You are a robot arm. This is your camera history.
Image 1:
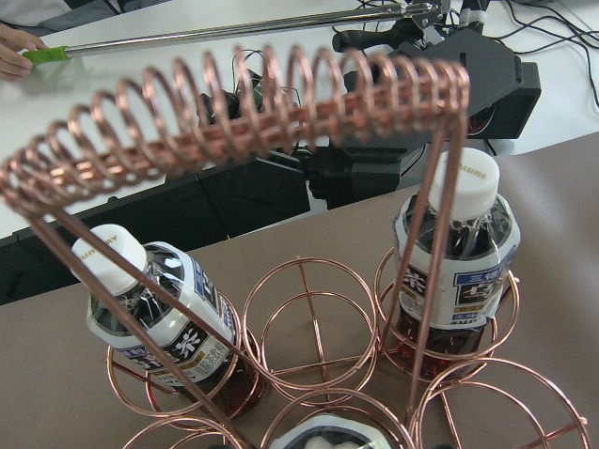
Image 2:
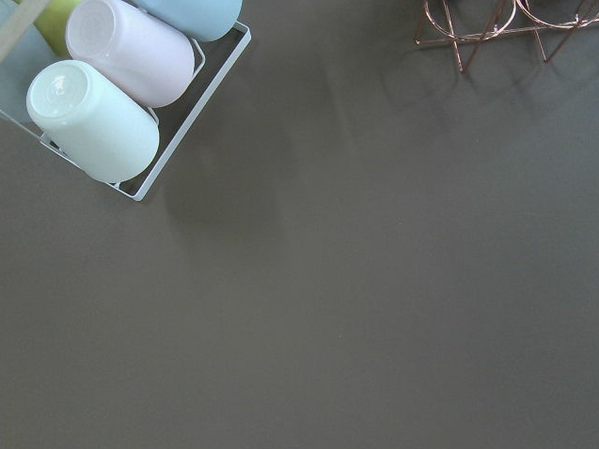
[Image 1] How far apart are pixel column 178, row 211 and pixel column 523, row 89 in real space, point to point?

0.402 m

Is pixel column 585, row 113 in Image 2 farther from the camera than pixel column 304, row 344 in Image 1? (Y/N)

Y

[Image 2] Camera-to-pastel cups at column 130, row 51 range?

0.331 m

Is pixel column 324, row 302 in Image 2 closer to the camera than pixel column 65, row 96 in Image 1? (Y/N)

Y

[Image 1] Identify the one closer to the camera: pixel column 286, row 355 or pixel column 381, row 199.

pixel column 286, row 355

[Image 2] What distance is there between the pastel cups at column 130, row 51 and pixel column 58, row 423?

0.345 m

